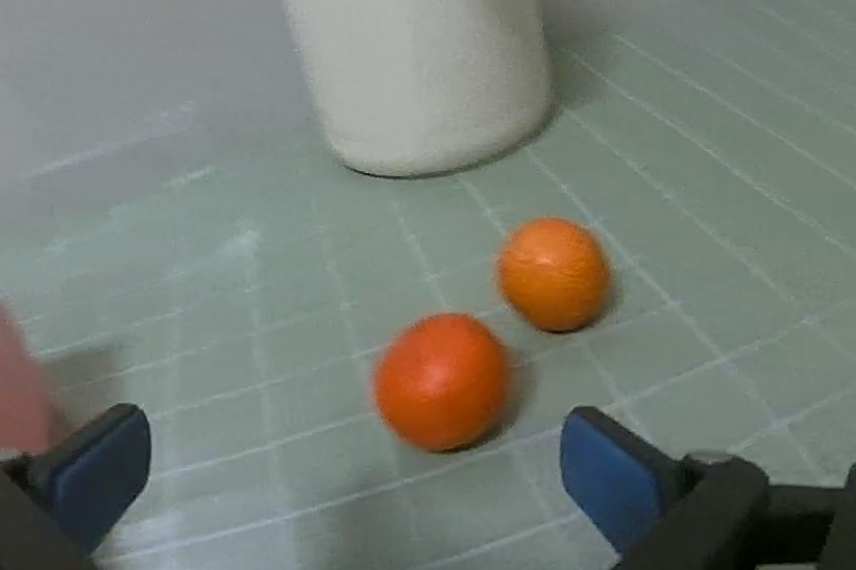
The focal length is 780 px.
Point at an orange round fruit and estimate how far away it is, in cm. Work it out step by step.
Position in the image: (443, 374)
Endpoints: (395, 431), (492, 334)
Apparent size = √((492 − 395)² + (431 − 334)²) = 137 px
Physical size ≈ 3.9 cm
Depth = focal length × physical size / apparent size = 780 × 3.9 / 137 = 22.2 cm
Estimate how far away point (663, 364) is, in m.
0.231
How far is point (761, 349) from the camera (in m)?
0.222
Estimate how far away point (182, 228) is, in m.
0.404
